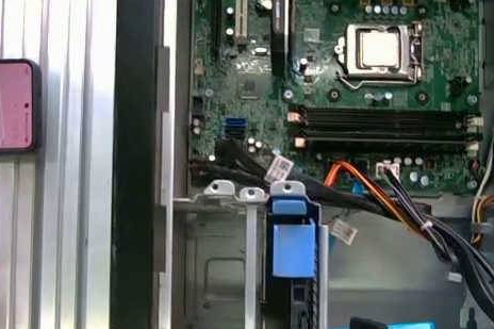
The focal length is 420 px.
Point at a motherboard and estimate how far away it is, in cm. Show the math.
Pixel: (326, 63)
Edges: (193, 80), (479, 80)
Size in pixels = 479 - 193 = 286 px
Real size ≈ 24.4 cm
Distance from the camera = focal length × real size / size in pixels = 420 × 24.4 / 286 = 35.8 cm
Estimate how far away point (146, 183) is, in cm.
19.3
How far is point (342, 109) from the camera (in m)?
0.347
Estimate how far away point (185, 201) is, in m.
0.210
